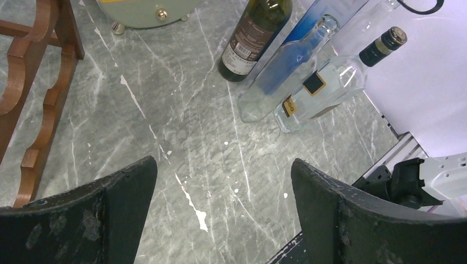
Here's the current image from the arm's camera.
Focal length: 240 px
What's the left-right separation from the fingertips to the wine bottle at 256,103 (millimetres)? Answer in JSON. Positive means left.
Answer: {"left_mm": -53}
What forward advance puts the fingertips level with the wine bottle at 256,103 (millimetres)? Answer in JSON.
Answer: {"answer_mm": 278}
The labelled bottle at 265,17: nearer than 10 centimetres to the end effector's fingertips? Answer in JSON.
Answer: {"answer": false}
